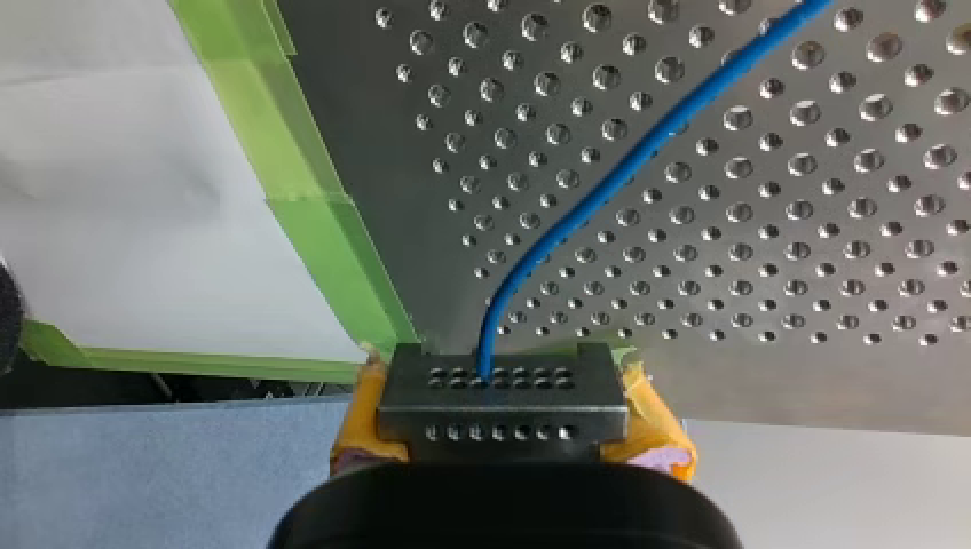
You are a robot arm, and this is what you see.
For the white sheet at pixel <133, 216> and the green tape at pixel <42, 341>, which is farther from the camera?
green tape

